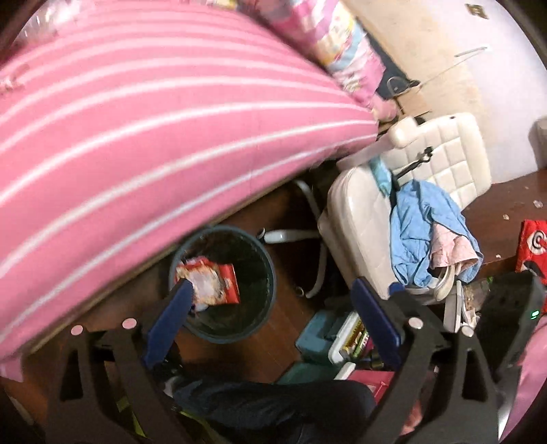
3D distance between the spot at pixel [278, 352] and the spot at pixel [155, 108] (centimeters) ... 99.3
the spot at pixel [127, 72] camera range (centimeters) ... 19.0
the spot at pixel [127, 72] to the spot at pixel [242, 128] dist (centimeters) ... 21.4
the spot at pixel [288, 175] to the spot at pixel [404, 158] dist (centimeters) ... 63.0
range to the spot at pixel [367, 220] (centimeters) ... 56.3
